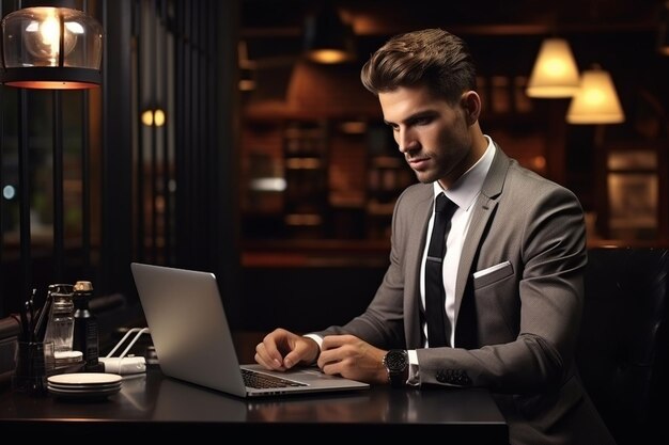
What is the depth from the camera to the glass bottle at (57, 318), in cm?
234.0
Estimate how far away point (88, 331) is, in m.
2.324
